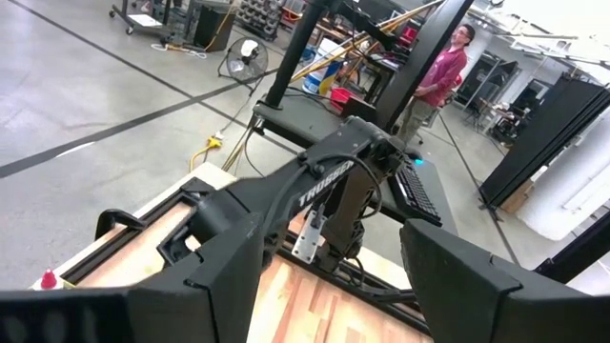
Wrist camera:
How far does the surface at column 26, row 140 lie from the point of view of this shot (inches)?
It's 70.1 inches away.

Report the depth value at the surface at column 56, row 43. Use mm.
It's roughly 2804 millimeters from the lens.

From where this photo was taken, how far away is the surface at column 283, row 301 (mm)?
Approximately 608 millimeters.

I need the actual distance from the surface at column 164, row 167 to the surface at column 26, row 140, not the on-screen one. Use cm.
About 75.2 centimeters.

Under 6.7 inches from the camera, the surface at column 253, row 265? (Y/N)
Y

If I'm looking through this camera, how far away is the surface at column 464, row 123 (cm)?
Its depth is about 568.6 centimeters.

